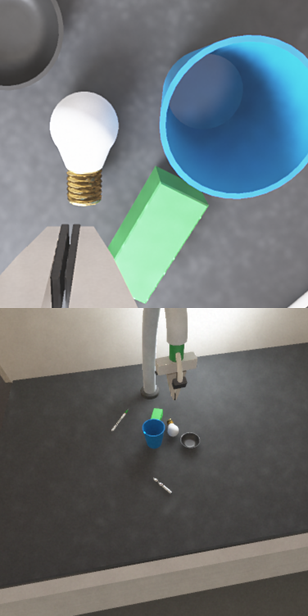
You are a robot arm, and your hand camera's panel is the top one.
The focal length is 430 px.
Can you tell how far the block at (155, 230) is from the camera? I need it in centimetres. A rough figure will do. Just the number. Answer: 31
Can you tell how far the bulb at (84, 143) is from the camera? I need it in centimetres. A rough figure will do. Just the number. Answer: 28
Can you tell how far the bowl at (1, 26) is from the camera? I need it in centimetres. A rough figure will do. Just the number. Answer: 29
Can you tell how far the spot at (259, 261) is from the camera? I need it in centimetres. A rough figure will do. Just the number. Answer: 37
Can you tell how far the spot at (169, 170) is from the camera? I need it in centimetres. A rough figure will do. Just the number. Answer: 34
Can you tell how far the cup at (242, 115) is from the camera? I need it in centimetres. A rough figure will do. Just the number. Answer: 31
